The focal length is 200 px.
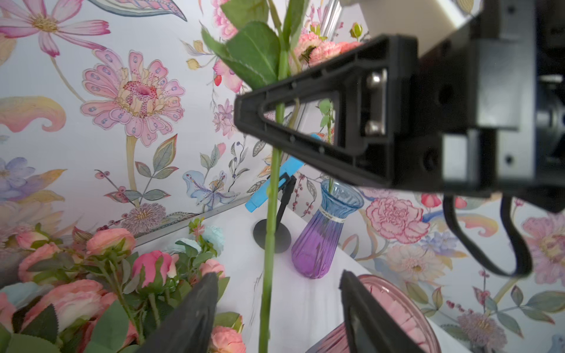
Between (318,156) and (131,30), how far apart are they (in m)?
0.358

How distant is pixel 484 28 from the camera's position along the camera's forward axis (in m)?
0.063

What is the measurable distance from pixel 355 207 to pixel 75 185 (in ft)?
1.640

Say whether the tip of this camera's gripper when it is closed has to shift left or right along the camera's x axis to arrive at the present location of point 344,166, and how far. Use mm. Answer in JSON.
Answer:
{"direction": "right", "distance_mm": 28}

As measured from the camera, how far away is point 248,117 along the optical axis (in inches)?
3.81

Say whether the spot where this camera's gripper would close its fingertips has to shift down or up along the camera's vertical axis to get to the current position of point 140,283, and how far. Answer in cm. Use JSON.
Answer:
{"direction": "down", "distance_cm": 9.9}

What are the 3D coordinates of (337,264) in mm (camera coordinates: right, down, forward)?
(167, 248, 570)

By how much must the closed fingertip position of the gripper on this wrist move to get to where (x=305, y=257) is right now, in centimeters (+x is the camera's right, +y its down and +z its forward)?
(6.1, 14.5, 38.9)

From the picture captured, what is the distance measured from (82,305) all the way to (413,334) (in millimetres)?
390

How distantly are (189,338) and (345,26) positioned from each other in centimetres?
73.6

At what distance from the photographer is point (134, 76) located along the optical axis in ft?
1.030

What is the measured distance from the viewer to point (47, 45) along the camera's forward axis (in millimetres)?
237

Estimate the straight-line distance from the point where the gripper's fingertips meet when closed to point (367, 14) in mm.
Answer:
152

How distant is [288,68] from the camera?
0.108 meters

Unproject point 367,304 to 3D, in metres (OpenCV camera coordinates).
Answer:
(0.032, 0.045, 0.072)

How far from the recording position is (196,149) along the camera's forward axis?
46.6cm

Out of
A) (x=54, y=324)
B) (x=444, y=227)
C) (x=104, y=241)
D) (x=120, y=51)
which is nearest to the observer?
(x=54, y=324)

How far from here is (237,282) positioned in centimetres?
42.5

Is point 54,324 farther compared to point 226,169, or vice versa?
point 226,169

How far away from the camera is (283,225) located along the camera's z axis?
0.608m

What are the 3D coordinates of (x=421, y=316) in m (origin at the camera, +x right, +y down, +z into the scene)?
(0.167, 0.159, 0.233)

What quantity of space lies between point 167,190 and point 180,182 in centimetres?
3.3

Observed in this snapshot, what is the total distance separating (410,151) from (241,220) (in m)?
0.558

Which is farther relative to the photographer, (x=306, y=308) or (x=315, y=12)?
(x=315, y=12)

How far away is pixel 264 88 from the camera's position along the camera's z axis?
9.4cm

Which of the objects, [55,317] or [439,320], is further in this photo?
[439,320]

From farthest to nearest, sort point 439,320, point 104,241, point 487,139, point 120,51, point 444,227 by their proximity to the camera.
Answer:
point 439,320 → point 444,227 → point 104,241 → point 120,51 → point 487,139
